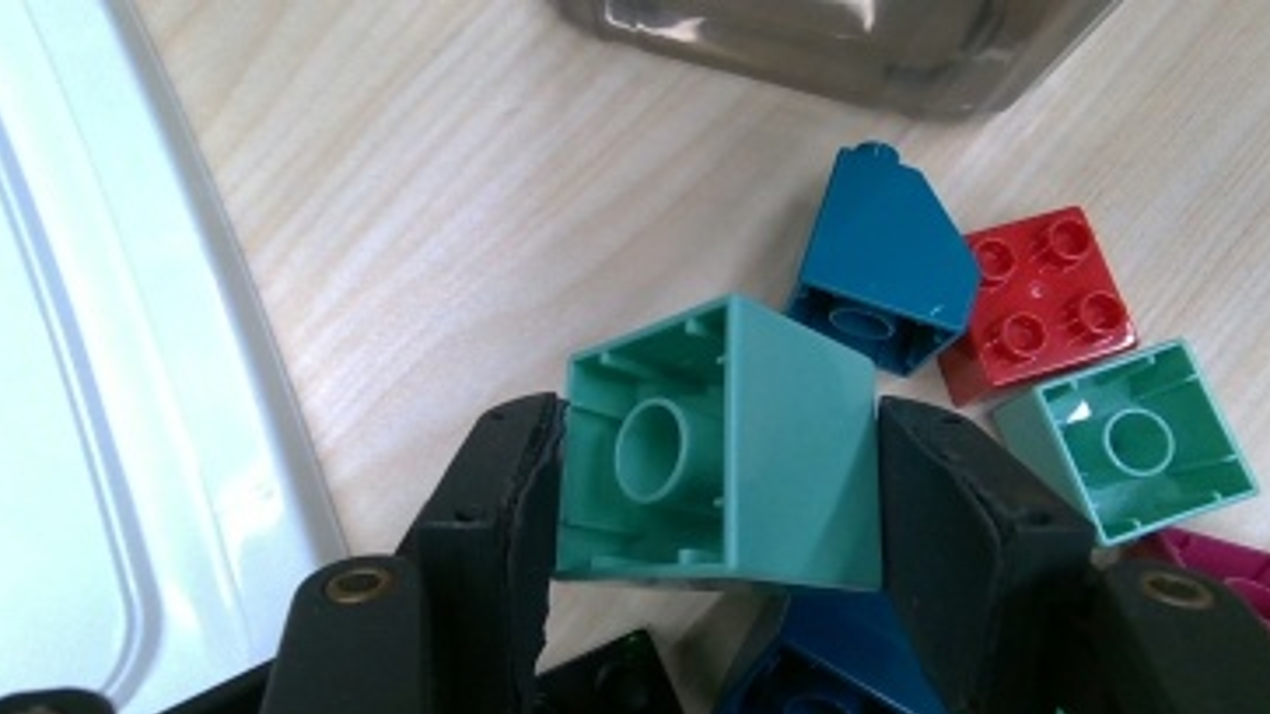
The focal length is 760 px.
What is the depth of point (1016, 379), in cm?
14.8
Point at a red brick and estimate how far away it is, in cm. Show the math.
Pixel: (1030, 306)
Opposite edges: (996, 227), (1047, 376)
Apparent span = √((1047 - 996)² + (376 - 227)²) = 157 px
True span ≈ 3.2 cm
Depth = focal length · true span / apparent span = 760 · 3.2 / 157 = 15.5 cm
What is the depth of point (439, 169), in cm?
17.9
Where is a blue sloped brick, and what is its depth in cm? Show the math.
Pixel: (883, 246)
Opposite edges: (814, 233), (977, 287)
Apparent span = √((977 - 814)² + (287 - 233)²) = 172 px
True span ≈ 3.1 cm
Depth = focal length · true span / apparent span = 760 · 3.1 / 172 = 13.7 cm
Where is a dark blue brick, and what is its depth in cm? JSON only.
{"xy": [820, 698], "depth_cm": 13.2}
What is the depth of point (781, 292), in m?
0.17
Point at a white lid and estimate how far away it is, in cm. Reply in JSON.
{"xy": [71, 351], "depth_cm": 16.3}
